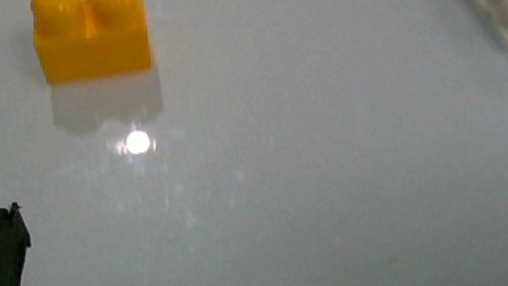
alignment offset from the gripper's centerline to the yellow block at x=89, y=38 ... 7.2 centimetres left, 9.4 centimetres down
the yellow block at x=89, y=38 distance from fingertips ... 26.2 centimetres
